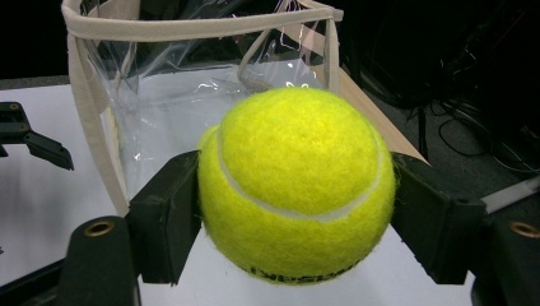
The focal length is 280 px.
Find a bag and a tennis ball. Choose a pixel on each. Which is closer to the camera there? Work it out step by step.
Bag: at (171, 59), depth ≈ 36.4 cm
Tennis ball: at (297, 181), depth ≈ 5.6 cm
Compare the depths: 5.6 < 36.4
Closer to the camera: tennis ball
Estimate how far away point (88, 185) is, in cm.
30.7
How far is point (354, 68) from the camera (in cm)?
152.3
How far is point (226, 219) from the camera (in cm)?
6.3
